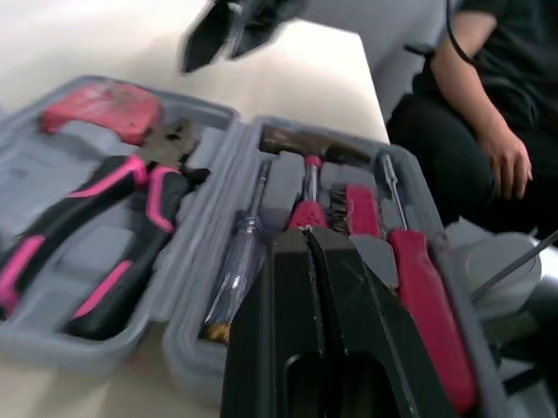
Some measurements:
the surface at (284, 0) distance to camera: 24.1 centimetres.
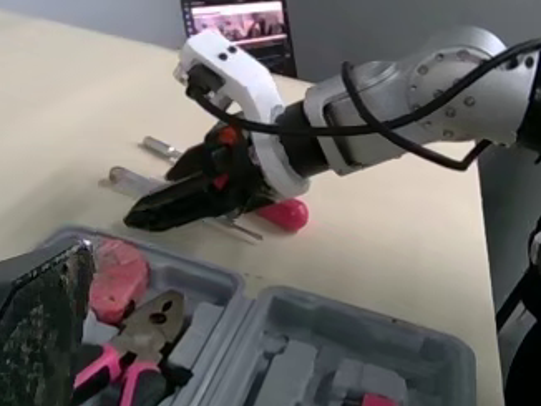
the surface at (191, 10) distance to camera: 106.1 centimetres.
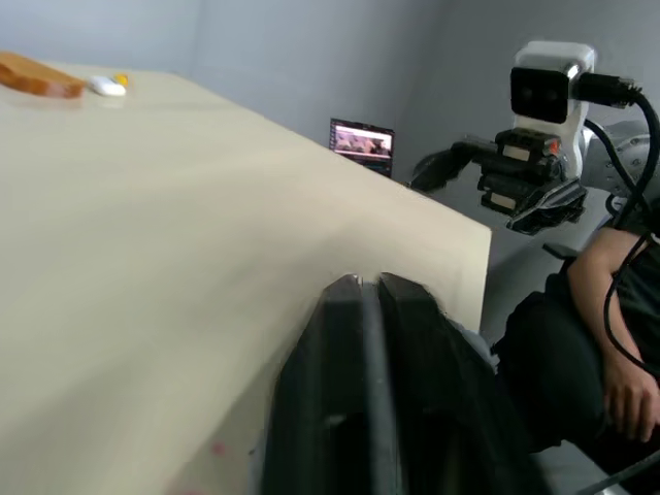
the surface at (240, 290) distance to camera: 31.0 centimetres.
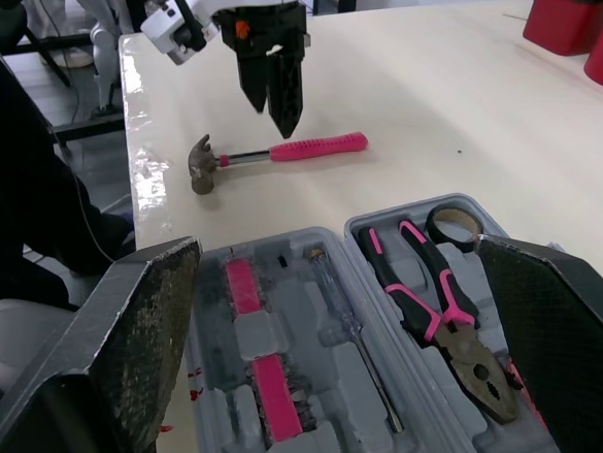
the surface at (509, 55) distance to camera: 61.6 centimetres.
